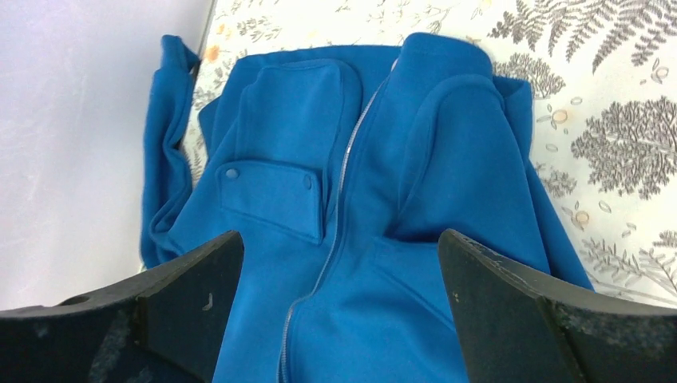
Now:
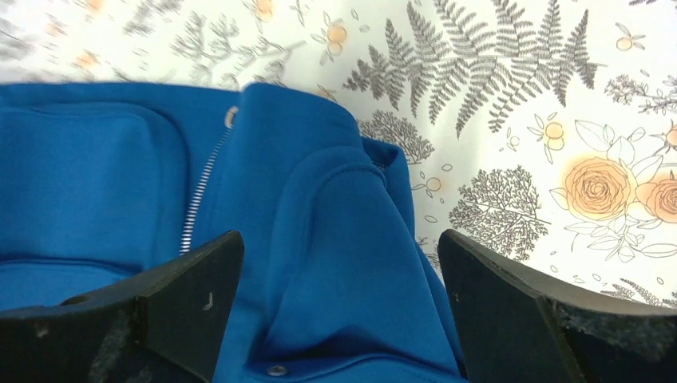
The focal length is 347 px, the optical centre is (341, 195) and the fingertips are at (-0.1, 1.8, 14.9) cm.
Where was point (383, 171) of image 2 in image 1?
[506, 98]
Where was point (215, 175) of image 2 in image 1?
[377, 102]
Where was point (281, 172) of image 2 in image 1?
[421, 97]
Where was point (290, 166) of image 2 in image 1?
[428, 92]
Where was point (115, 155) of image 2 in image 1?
[318, 93]
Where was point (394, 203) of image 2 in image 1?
[508, 120]
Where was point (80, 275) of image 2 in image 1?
[287, 173]
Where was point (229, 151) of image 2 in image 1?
[388, 85]
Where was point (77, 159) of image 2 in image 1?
[296, 97]
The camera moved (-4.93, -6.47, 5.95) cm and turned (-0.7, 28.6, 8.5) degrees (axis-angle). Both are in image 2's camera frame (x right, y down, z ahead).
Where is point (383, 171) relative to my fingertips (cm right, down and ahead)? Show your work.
Match in image 1: (506, 98)
Lens distortion: small
Without the rotation = (506, 98) rotated by (0.7, -28.6, -8.5) degrees = (308, 93)
Disparity in y = 93 - 171 = -78 px
Pixels from centre = 93 - 195 = -102 px
Depth = (focal length * move down - pixels from centre * move ahead) / disparity = (347 * (-6.47) - (-102) * 5.95) / (-78) = (-2245.09 - (-606.9)) / (-78) = -1638.19 / (-78) = 21.0 cm
Right of the camera = (x - centre x) * depth / focal length = (383 - 341) * 21.0 / 347 = 2.5 cm
Down from the camera = (y - centre y) * depth / focal length = (171 - 195) * 21.0 / 347 = -1.5 cm
From the fingertips = (right, down, depth) - fingertips = (2.5, -1.5, 21.0) - (-0.1, 1.8, 14.9) = (2.6, -3.3, 6.1) cm
Between the fingers? no
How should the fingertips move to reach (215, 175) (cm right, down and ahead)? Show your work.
Match in image 1: (377, 102)
Lens distortion: small
Without the rotation = (377, 102) rotated by (0.7, -28.6, -8.5) degrees = (180, 98)
Disparity in y = 98 - 175 = -77 px
Pixels from centre = 98 - 195 = -97 px
Depth = (focal length * move down - pixels from centre * move ahead) / disparity = (347 * (-6.47) - (-97) * 5.95) / (-77) = (-2245.09 - (-577.15)) / (-77) = -1667.94 / (-77) = 21.7 cm
Right of the camera = (x - centre x) * depth / focal length = (215 - 341) * 21.7 / 347 = -7.9 cm
Down from the camera = (y - centre y) * depth / focal length = (175 - 195) * 21.7 / 347 = -1.3 cm
From the fingertips = (right, down, depth) - fingertips = (-7.9, -1.3, 21.7) - (-0.1, 1.8, 14.9) = (-7.8, -3.1, 6.8) cm
Between the fingers? no
